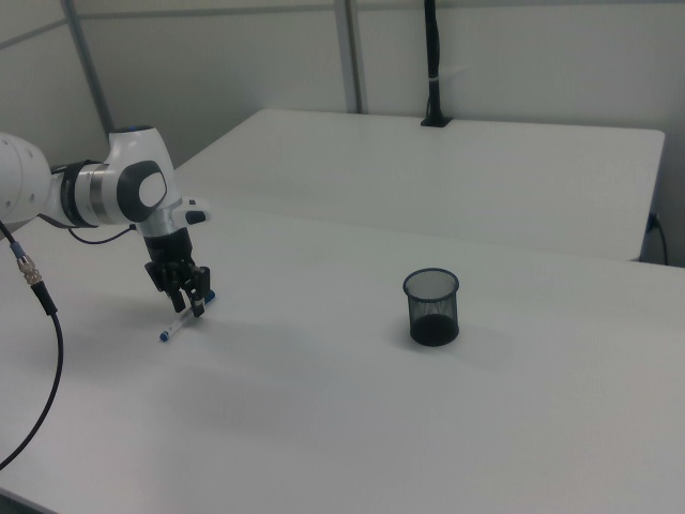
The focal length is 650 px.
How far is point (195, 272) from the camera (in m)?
1.146
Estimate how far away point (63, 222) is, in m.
1.017
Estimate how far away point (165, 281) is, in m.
1.185
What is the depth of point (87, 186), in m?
0.977
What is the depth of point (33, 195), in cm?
77.3
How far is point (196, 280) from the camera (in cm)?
114.2
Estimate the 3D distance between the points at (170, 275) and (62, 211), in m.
0.240
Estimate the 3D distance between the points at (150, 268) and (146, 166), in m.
0.253
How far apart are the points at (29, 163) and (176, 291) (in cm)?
48.8
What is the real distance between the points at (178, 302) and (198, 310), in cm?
5.5
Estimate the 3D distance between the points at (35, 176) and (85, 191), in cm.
20.8
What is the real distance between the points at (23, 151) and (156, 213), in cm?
32.9
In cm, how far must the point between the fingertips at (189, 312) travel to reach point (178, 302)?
2.9
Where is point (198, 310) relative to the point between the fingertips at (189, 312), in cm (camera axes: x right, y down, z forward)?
2.2, -0.6, -2.9
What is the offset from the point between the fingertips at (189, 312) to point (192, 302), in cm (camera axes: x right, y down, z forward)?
1.3, -2.1, -3.7
